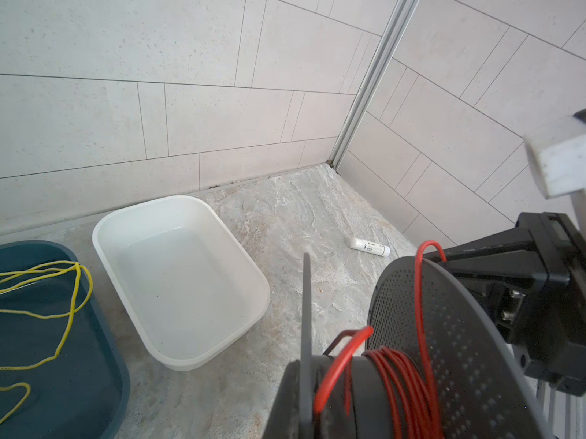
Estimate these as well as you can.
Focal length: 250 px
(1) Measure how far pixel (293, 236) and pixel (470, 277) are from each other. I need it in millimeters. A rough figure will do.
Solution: roughly 391 millimeters
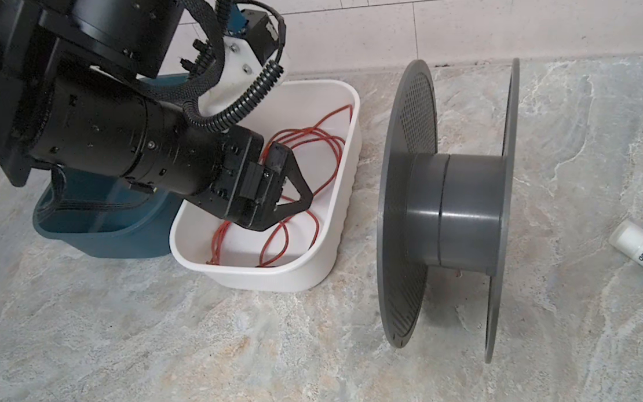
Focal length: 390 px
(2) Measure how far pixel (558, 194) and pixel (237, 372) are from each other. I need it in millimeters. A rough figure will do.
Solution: roughly 361 millimeters
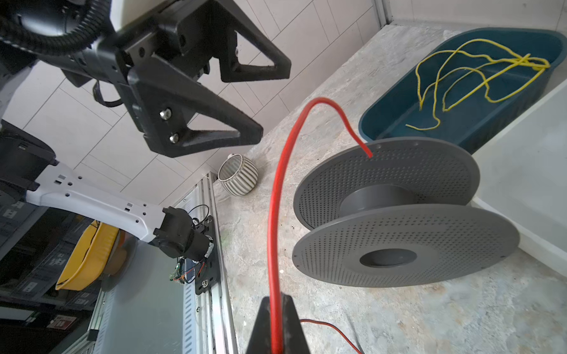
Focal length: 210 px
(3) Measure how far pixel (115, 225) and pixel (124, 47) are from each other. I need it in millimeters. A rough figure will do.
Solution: roughly 391 millimeters
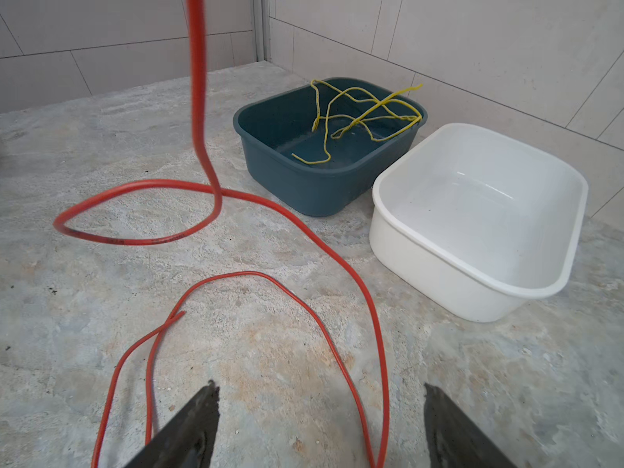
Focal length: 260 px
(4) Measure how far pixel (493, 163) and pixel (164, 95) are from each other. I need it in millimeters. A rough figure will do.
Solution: roughly 534 millimeters
